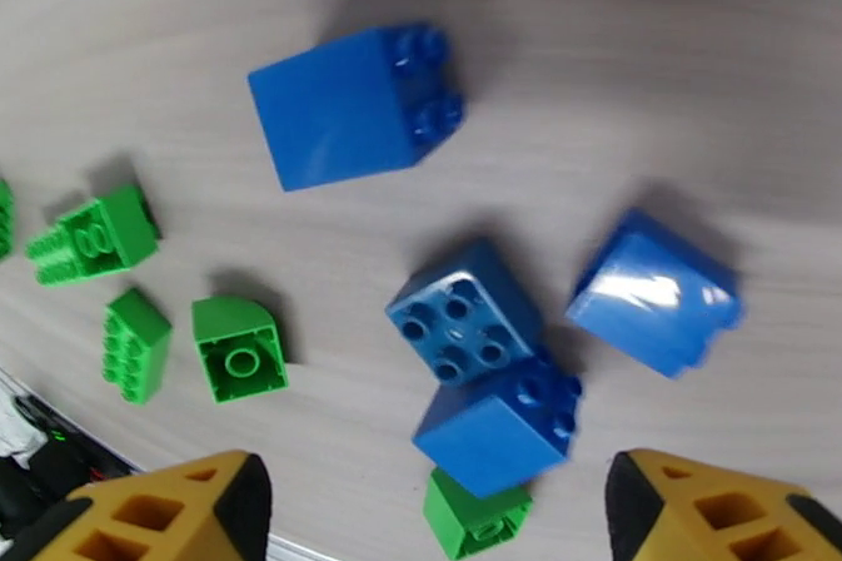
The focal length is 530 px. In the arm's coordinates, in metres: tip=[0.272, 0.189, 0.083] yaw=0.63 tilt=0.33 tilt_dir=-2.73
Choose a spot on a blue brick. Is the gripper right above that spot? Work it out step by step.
Blue brick: pixel (466, 316)
Going straight down, the gripper lands at: (521, 328)
Error right in the picture ≈ -0.014 m
Error up in the picture ≈ 0.004 m
Picture right, in the arm's axes = (cos(yaw), sin(yaw)) = (cos(0.63), sin(0.63)) = (0.808, 0.589)
Picture up, in the arm's axes = (-sin(yaw), cos(yaw)) = (-0.589, 0.808)
Move = error right · picture right + error up · picture up = -0.014 · (0.808, 0.589) + 0.004 · (-0.589, 0.808) = (-0.014, -0.005) m
Goal = tip + move = (0.272, 0.189) + (-0.014, -0.005) = (0.258, 0.184) m
Distance to move = √((-0.014)² + (-0.005)²) = 0.015 m
Lined up (within 0.02 m)? 0.015 < 0.02, so yes
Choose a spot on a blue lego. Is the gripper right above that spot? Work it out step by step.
Blue lego: pixel (364, 104)
Going straight down, the gripper lands at: (521, 328)
Error right in the picture ≈ -0.034 m
Error up in the picture ≈ 0.061 m
Picture right, in the arm's axes = (cos(yaw), sin(yaw)) = (cos(0.63), sin(0.63)) = (0.808, 0.589)
Picture up, in the arm's axes = (-sin(yaw), cos(yaw)) = (-0.589, 0.808)
Move = error right · picture right + error up · picture up = -0.034 · (0.808, 0.589) + 0.061 · (-0.589, 0.808) = (-0.063, 0.029) m
Goal = tip + move = (0.272, 0.189) + (-0.063, 0.029) = (0.209, 0.218) m
Distance to move = √((-0.063)² + 0.029²) = 0.069 m
Lined up (within 0.02 m)? 0.069 ≥ 0.02, so no
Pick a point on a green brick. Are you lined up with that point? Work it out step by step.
Green brick: pixel (237, 333)
Going straight down, the gripper lands at: (521, 328)
Error right in the picture ≈ -0.099 m
Error up in the picture ≈ -0.023 m
Picture right, in the arm's axes = (cos(yaw), sin(yaw)) = (cos(0.63), sin(0.63)) = (0.808, 0.589)
Picture up, in the arm's axes = (-sin(yaw), cos(yaw)) = (-0.589, 0.808)
Move = error right · picture right + error up · picture up = -0.099 · (0.808, 0.589) + (-0.023) · (-0.589, 0.808) = (-0.066, -0.077) m
Goal = tip + move = (0.272, 0.189) + (-0.066, -0.077) = (0.206, 0.112) m
Distance to move = √((-0.066)² + (-0.077)²) = 0.101 m
Lined up (within 0.02 m)? 0.101 ≥ 0.02, so no
